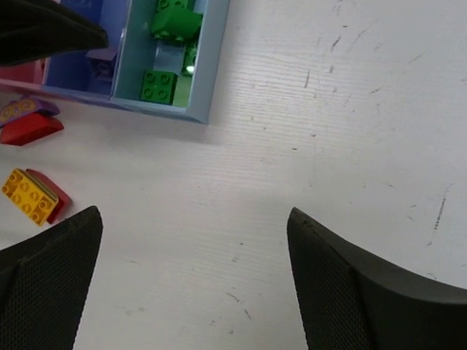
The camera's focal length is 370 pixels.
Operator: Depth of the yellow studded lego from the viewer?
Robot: 0.394m.
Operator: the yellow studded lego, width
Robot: 0.032m.
